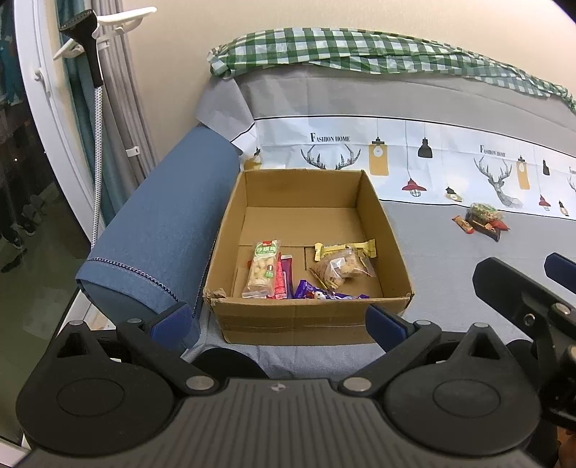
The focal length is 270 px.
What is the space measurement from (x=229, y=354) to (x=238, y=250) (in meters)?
0.21

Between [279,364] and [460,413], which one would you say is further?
[279,364]

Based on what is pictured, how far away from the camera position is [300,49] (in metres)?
0.65

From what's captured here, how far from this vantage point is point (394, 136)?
0.75 metres

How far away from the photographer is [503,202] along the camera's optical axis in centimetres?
66.0

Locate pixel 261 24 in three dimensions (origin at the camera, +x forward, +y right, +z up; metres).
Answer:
(0.711, -0.066, 0.753)

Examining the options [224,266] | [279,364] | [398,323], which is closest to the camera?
[398,323]

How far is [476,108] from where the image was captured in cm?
65.4

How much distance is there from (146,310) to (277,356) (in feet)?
0.71

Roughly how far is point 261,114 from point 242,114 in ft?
0.20

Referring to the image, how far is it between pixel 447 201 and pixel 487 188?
22.1 centimetres

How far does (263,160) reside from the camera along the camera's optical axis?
2.672 feet

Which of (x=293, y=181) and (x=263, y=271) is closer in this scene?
(x=263, y=271)

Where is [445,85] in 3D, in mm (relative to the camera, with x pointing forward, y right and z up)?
(644, 544, 508)

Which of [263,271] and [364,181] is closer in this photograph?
[263,271]

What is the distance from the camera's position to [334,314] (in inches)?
13.55

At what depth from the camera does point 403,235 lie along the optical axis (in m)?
0.59

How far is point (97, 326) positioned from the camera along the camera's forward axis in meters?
0.92

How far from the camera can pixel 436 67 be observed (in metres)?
0.62

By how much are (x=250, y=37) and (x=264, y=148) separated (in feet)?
1.26

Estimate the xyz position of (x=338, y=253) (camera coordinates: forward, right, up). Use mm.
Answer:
(453, 100, -22)

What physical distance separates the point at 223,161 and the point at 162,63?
0.63m

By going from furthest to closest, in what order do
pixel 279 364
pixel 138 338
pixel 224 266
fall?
1. pixel 224 266
2. pixel 279 364
3. pixel 138 338
